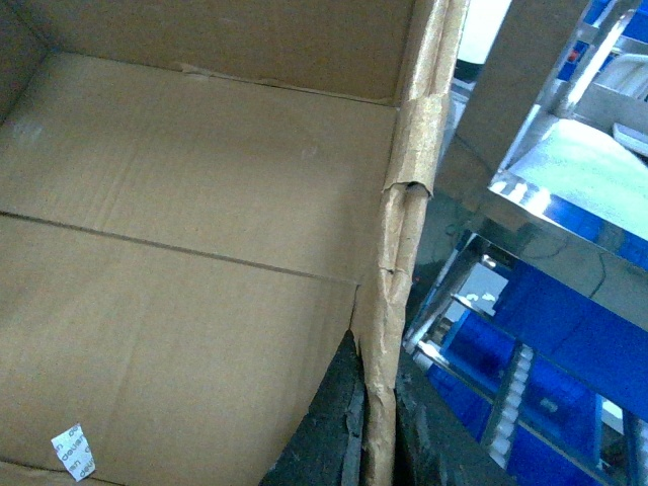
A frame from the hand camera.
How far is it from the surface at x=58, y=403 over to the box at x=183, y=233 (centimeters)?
about 12.7 centimeters
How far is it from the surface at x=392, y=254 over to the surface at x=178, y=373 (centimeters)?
about 21.2 centimeters
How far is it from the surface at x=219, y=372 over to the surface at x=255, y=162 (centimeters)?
about 15.4 centimeters
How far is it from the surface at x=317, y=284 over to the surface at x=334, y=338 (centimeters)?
about 3.9 centimeters
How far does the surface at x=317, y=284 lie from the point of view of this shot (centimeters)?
about 27.5 centimeters
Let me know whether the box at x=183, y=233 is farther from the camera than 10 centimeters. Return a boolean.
true
